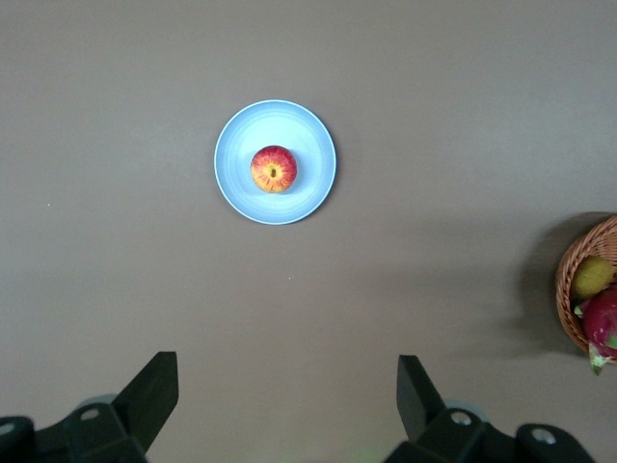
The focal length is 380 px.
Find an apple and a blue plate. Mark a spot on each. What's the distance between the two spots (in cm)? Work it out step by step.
Apple: at (273, 164), depth ~ 56.4 cm
Blue plate: at (280, 122), depth ~ 60.6 cm
Gap across the image ~ 7.6 cm
Depth gap = 60.6 - 56.4 = 4.2 cm
Total distance = sqrt(gap across the image**2 + depth gap**2) = sqrt(7.6**2 + 4.2**2) = 8.7 cm
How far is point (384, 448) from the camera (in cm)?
68.8
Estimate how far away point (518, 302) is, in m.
0.631
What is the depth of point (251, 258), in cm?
65.4
